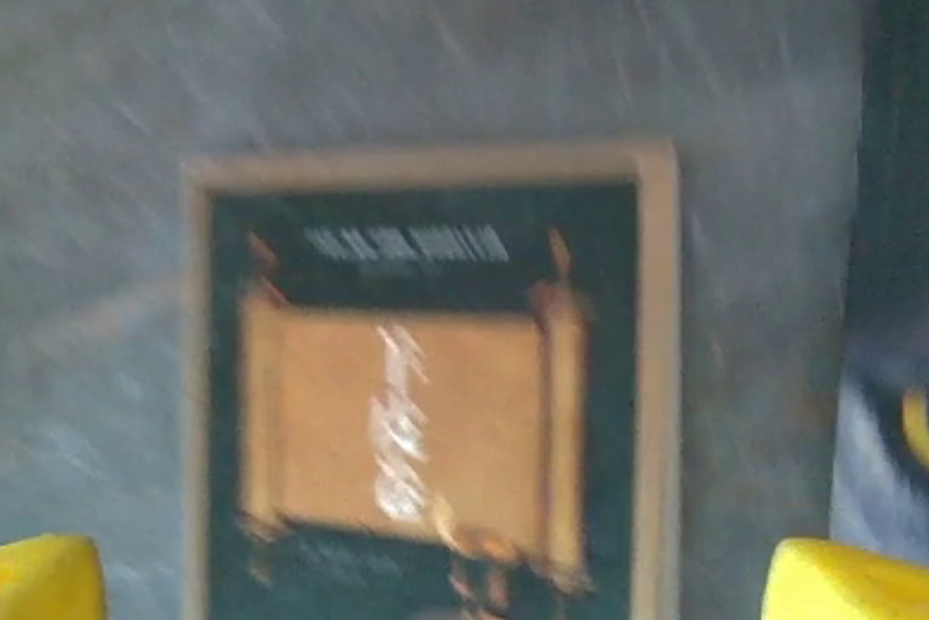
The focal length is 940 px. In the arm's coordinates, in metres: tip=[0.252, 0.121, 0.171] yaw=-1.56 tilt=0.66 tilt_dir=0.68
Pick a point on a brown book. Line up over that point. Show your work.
Brown book: at (424, 456)
Going straight down, the gripper lands at: (706, 399)
Gap right in the image ≈ -0.070 m
Gap up in the image ≈ -0.016 m
Image right, in the arm's axes = (cos(yaw), sin(yaw)) = (cos(-1.56), sin(-1.56)) = (0.011, -1.000)
Image up, in the arm's axes = (-sin(yaw), cos(yaw)) = (1.000, 0.011)
Move = gap right * image right + gap up * image up = -0.070 * (0.011, -1.000) + (-0.016) * (1.000, 0.011) = (-0.017, 0.070) m
Target = tip + move = (0.252, 0.121) + (-0.017, 0.070) = (0.235, 0.191) m
Length of the move = sqrt((-0.017)^2 + 0.070^2) = 0.072 m
Already lined up (within 0.02 m)? 0.072 >= 0.02, so no
